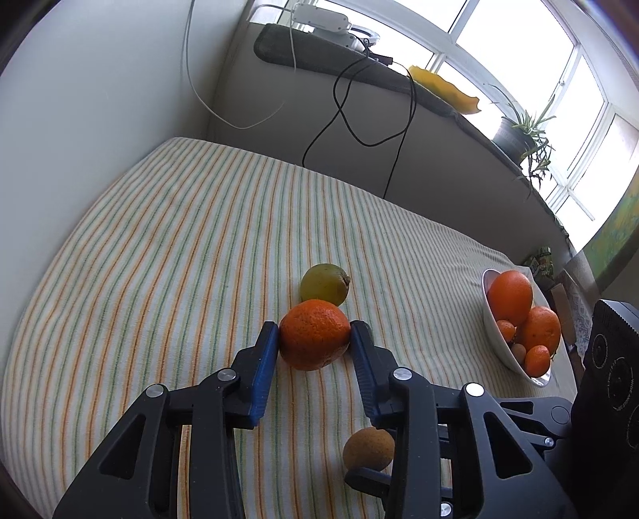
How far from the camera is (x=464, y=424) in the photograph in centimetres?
5.4

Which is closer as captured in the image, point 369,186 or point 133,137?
point 133,137

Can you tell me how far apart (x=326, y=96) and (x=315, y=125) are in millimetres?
66

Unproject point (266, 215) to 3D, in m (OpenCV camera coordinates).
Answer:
(-0.043, -0.045, 0.215)

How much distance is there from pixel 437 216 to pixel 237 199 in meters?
0.574

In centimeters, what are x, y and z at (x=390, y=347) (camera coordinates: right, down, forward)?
(5.8, 6.3, 17.4)

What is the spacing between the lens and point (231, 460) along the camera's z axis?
1.80 inches

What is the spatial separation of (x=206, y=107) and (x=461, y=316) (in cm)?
51.5

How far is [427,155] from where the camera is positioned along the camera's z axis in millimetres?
478

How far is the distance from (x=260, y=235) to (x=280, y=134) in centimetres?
34.2

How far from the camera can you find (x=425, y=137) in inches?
17.61

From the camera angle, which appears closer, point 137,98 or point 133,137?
point 137,98

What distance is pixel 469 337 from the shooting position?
21.6 cm

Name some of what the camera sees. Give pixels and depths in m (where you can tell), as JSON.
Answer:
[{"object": "green pear", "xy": [324, 284], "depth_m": 0.160}, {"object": "potted plant", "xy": [519, 132]}, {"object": "orange", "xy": [314, 334], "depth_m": 0.111}, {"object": "striped cloth", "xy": [160, 260], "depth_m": 0.145}, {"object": "grey ledge", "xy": [399, 84], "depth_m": 0.362}, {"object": "white bowl", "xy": [501, 351], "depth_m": 0.191}]

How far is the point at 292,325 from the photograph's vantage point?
0.115 metres

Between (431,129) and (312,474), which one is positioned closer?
(312,474)

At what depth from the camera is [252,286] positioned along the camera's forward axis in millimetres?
163

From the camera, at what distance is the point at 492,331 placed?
20.3 cm
